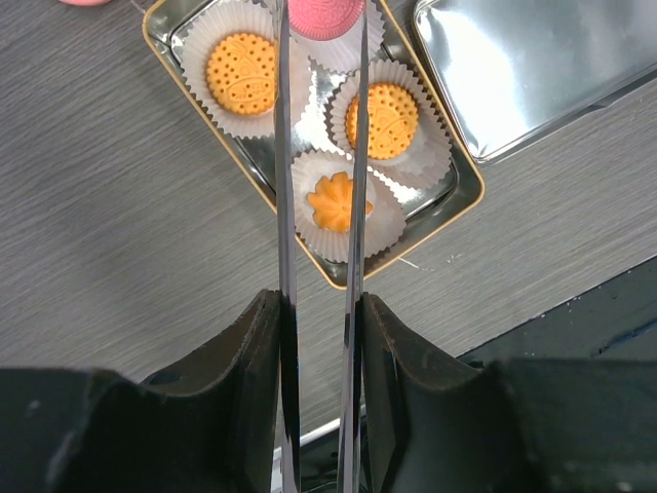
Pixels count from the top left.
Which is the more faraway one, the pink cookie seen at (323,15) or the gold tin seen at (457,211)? the gold tin
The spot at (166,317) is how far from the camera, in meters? 0.31m
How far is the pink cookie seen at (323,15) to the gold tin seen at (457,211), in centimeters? 15cm
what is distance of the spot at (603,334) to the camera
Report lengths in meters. 0.34m
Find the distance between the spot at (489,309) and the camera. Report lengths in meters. 0.33m
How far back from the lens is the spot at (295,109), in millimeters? 257mm
